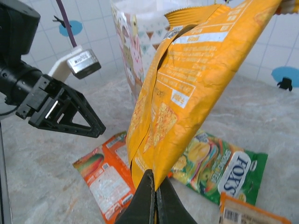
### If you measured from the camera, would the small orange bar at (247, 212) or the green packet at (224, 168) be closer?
The nearer one is the small orange bar.

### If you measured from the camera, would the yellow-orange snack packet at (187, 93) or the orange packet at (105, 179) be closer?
The nearer one is the yellow-orange snack packet.

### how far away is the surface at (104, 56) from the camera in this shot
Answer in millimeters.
Maybe 772 mm.

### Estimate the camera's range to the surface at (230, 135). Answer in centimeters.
Roughly 41.4 cm from the viewpoint.

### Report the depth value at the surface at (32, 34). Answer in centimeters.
Looks like 25.1 cm.

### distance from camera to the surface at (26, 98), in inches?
It's 9.0 in away.

